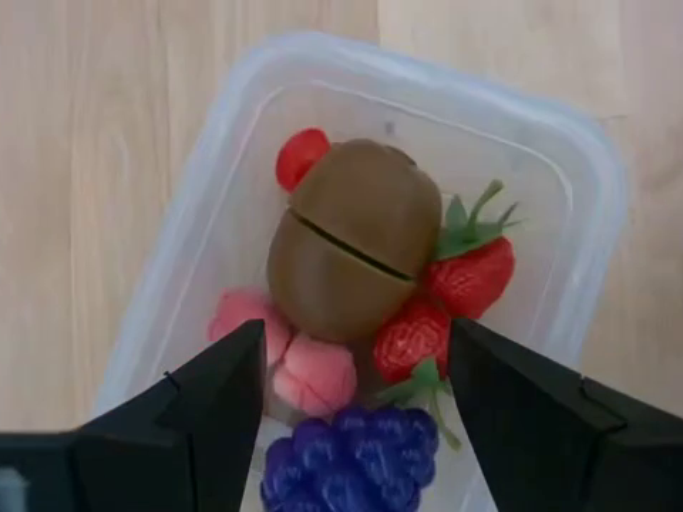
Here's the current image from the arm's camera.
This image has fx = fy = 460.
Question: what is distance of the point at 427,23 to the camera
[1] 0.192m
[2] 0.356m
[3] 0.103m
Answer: [1]

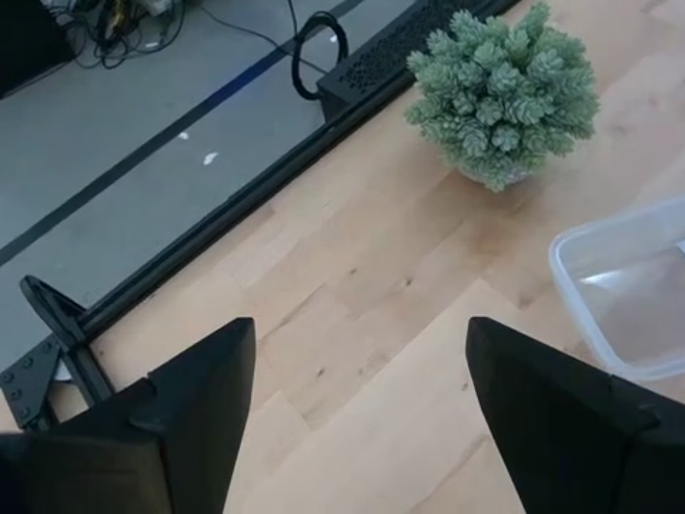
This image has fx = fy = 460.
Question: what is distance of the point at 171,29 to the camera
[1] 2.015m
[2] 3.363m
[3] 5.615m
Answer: [1]

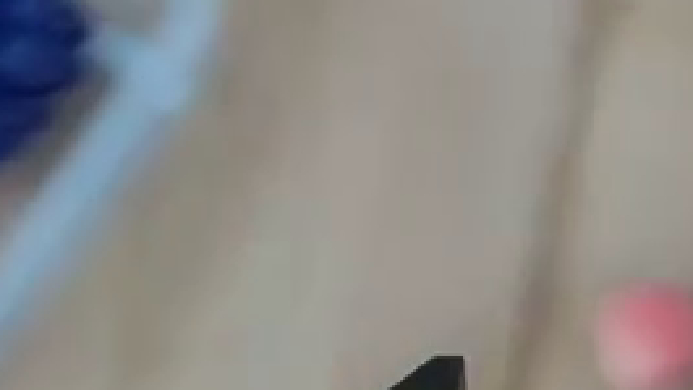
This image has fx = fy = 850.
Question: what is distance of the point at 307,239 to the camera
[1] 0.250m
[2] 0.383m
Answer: [1]

